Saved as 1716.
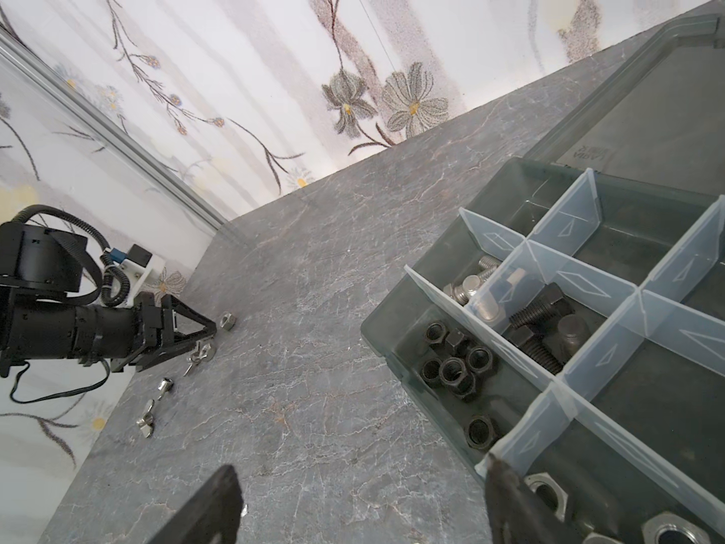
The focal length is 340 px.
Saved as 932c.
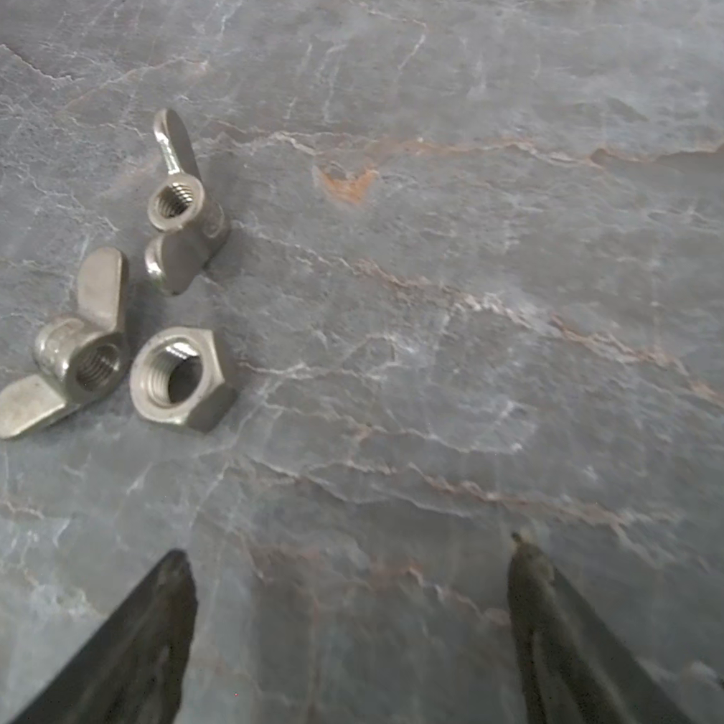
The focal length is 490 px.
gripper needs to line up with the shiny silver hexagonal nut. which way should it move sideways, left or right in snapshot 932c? left
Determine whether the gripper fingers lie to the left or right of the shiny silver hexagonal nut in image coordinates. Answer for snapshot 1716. left
